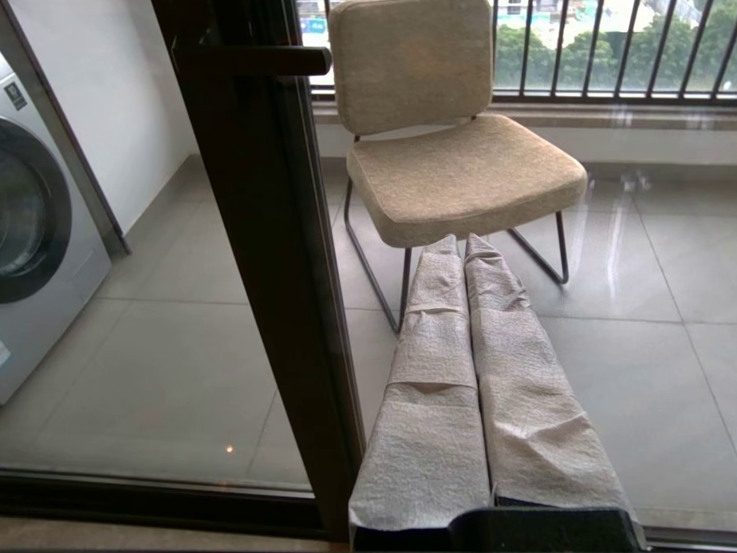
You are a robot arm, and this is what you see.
How far does the point at 168,519 lie from the point of view of this shot?
1145 mm
How far is the point at 9,530 from me, looking through this camera?
1172 mm
Of the two, the point at 340,440 and the point at 197,531, which one is farther back?
the point at 197,531
